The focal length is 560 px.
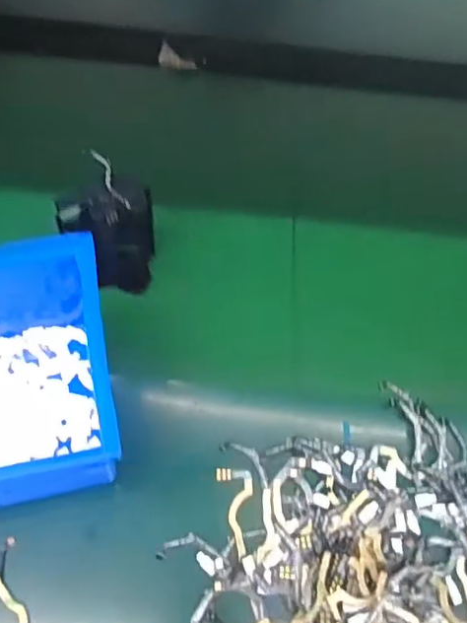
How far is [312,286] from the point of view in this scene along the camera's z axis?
1.292 feet

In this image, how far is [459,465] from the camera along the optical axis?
292 mm

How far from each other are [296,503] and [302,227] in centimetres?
19.0

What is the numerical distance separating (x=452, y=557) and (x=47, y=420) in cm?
20.7

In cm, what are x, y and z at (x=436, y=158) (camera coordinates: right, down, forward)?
(19.2, -14.5, 51.8)

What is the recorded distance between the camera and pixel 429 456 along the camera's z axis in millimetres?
289

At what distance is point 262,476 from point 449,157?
37.9 centimetres

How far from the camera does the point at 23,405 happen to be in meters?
0.284

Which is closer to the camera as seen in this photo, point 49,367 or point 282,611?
point 282,611

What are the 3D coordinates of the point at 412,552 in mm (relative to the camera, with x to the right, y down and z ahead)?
(83, 112, 267)

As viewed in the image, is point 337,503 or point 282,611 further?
point 337,503

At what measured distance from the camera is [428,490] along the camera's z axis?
28.3 centimetres

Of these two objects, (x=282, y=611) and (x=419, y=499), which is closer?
(x=282, y=611)

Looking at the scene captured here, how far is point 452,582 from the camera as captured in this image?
263 millimetres

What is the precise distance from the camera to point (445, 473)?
0.286 m

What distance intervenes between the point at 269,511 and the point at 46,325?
0.500 ft

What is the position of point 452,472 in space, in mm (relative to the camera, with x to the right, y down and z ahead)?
(111, 81, 289)

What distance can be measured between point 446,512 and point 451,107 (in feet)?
1.215

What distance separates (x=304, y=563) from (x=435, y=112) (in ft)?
1.348

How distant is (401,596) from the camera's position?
0.256 metres

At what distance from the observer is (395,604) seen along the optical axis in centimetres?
25.6
